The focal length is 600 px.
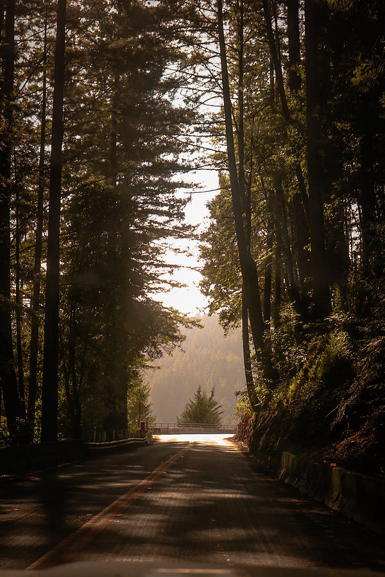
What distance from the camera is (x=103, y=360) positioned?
94.1 ft

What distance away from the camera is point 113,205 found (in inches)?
1129

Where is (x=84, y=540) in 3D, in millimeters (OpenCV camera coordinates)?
(-1131, 2642, 6238)

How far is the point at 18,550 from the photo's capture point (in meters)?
5.80

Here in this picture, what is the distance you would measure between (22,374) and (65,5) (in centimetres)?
1512

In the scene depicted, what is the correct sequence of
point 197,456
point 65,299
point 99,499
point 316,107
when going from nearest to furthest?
point 99,499 < point 316,107 < point 197,456 < point 65,299

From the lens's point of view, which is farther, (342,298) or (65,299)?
(65,299)

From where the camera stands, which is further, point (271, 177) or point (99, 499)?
point (271, 177)

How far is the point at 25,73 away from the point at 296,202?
13.0 meters

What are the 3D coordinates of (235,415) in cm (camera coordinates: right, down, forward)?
(235, 700, 3278)

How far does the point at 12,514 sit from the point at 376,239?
271 inches

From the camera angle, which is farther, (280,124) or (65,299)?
(65,299)

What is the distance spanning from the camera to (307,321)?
19547 millimetres

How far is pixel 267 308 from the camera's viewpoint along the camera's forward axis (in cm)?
3516

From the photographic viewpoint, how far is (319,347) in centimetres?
1633

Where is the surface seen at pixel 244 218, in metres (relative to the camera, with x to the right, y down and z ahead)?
(2.63, -3.50, 29.97)

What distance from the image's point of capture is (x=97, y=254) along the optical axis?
27.9m

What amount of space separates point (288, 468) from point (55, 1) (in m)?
21.2

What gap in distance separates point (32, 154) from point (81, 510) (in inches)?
694

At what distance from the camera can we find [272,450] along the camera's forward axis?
17266 millimetres

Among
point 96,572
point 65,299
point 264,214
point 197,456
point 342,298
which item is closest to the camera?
point 96,572

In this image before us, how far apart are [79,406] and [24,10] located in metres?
16.7

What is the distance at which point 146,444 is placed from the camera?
38.9m
